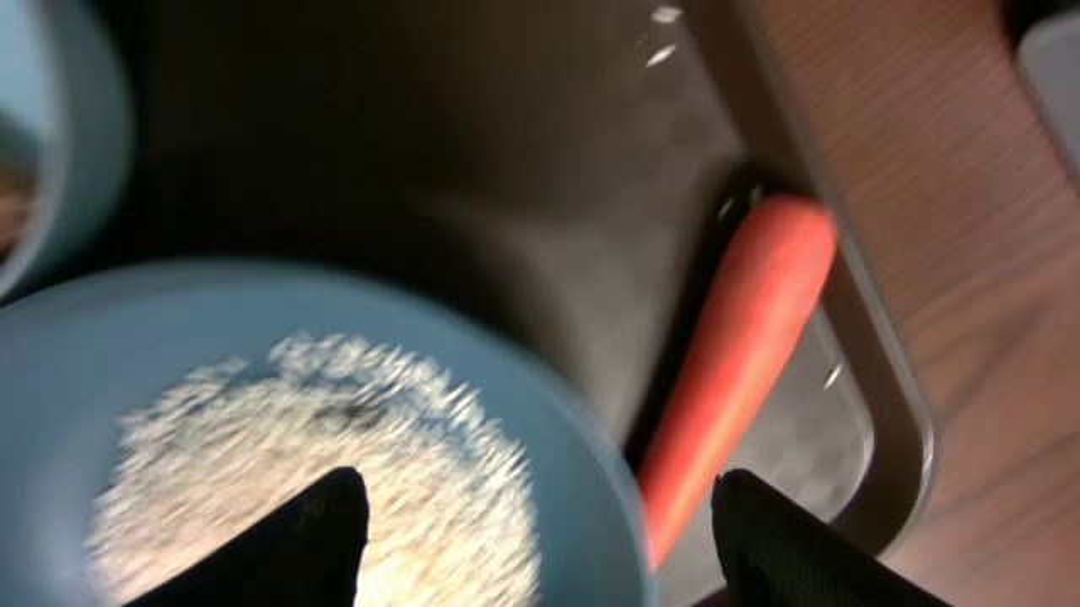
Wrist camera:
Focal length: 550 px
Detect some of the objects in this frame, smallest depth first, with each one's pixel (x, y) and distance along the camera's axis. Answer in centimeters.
gray plastic object: [64, 112], 11.0 cm
gray plastic object: [76, 356], 14.0 cm
dark gray tray: [556, 174], 16.8 cm
shredded white food: [453, 521], 18.6 cm

